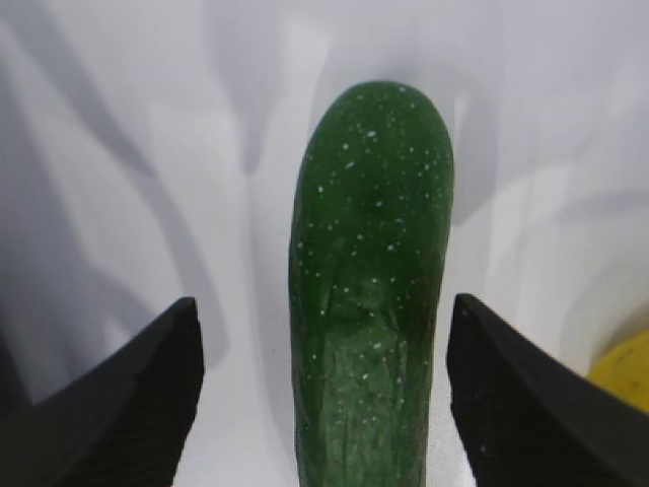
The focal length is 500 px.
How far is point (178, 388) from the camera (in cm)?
10.2
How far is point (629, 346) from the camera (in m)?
0.136
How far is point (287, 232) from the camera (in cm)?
16.5
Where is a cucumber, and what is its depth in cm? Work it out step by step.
Location: (375, 192)
Edges: (289, 279), (439, 293)
Size in pixels = √((439 − 289)² + (293 − 279)²) = 151 px
Actual size ≈ 3.8 cm
Distance = focal length × actual size ÷ size in pixels = 500 × 3.8 ÷ 151 = 12.6 cm
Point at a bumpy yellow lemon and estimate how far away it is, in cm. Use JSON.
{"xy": [621, 372], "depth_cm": 13.2}
